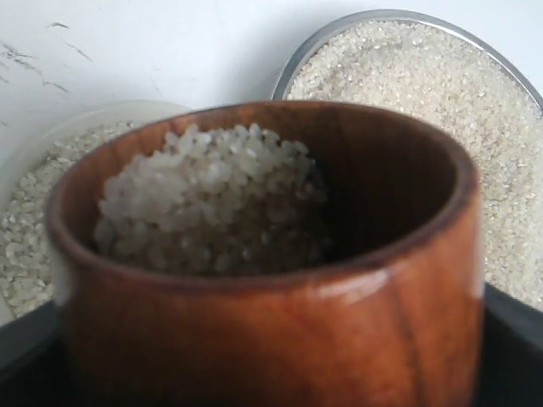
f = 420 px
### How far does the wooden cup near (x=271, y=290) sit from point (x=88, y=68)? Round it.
23 cm

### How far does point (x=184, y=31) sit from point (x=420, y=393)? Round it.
25 cm

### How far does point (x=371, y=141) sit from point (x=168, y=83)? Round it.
18 cm

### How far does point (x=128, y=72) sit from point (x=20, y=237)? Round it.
12 cm

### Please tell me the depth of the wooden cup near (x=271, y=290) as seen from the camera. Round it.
5 cm

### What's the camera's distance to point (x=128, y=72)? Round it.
24 cm

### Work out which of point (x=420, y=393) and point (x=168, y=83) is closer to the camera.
point (x=420, y=393)

